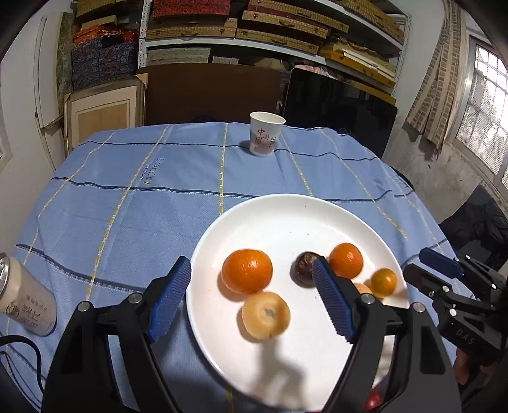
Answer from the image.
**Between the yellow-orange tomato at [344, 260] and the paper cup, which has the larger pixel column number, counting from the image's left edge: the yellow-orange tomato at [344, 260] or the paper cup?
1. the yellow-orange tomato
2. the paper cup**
1.

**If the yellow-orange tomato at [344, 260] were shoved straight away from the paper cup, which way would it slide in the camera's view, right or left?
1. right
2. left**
1.

